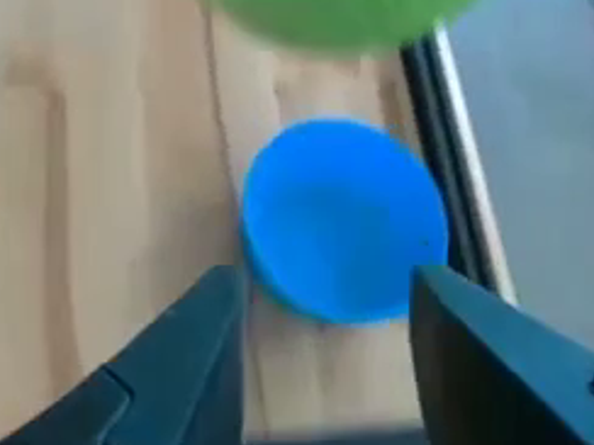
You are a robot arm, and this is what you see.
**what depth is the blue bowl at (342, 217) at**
48.7 cm

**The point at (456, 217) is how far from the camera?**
50.2 cm

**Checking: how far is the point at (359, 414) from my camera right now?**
44.5 cm

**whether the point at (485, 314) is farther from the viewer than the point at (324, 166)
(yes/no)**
no

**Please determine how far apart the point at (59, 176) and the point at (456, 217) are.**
24.2 cm

